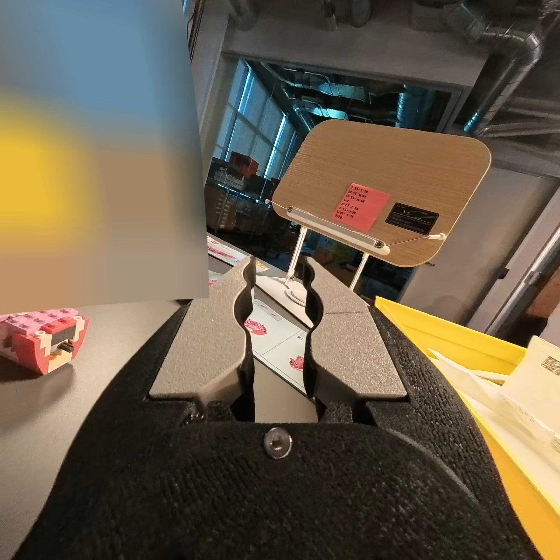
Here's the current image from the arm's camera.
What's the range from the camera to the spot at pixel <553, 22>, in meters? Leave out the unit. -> 1.810
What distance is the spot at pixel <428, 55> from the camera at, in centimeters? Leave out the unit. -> 220.1
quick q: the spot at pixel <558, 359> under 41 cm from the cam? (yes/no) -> yes
